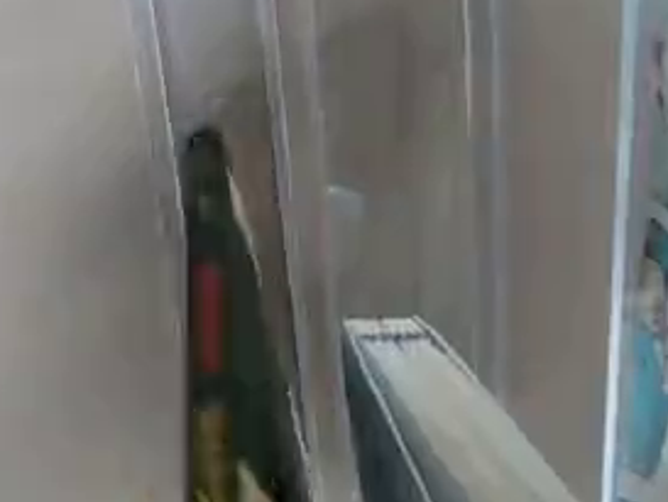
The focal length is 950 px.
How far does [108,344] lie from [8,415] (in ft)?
0.174

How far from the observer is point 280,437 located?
173mm

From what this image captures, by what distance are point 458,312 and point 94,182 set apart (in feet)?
0.459

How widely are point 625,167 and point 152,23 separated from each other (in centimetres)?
19.3

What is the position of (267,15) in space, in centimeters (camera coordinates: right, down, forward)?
(-2.2, -7.7, 30.6)

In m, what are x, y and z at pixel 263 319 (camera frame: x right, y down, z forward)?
(-0.015, 0.014, 0.203)

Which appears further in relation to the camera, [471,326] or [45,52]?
[471,326]

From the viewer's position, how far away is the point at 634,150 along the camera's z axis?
155 millimetres

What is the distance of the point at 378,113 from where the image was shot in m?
0.321

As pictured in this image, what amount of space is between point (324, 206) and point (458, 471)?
154 millimetres

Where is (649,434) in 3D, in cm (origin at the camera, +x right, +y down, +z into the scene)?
(5.4, 3.2, 16.8)

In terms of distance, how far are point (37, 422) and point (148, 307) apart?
0.227 ft

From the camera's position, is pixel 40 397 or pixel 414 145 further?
pixel 40 397

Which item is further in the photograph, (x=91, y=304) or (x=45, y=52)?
(x=91, y=304)

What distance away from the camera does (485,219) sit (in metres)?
0.338

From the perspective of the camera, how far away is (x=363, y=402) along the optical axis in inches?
9.47

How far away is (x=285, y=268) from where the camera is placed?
13.50 inches

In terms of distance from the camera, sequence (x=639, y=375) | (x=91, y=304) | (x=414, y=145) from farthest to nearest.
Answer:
(x=91, y=304) > (x=414, y=145) > (x=639, y=375)

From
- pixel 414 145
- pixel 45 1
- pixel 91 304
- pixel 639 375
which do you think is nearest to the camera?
pixel 639 375

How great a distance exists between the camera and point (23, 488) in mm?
381

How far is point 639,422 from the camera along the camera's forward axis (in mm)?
171

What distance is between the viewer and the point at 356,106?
320mm
